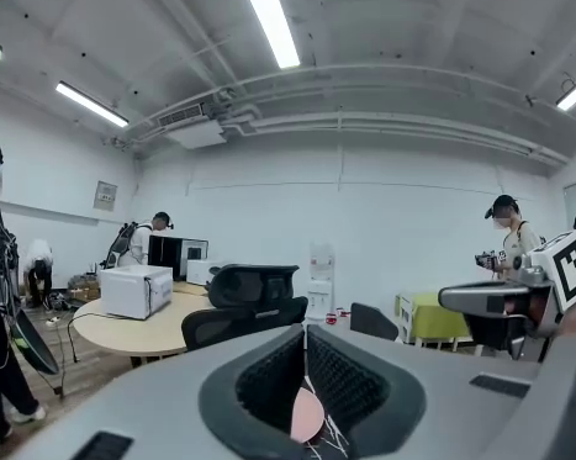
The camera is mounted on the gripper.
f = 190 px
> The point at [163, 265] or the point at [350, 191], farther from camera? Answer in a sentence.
In terms of distance to the camera, between the point at [163, 265] and the point at [350, 191] the larger belongs to the point at [350, 191].
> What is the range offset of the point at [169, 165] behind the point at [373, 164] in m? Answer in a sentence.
Seen from the camera, the point at [169, 165] lies further off than the point at [373, 164] by about 1.06 metres.
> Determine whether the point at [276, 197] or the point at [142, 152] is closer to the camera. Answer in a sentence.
Out of the point at [276, 197] and the point at [142, 152], closest to the camera is the point at [276, 197].
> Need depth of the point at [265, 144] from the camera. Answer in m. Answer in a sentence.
Looking through the camera, the point at [265, 144] is about 2.76 metres away.
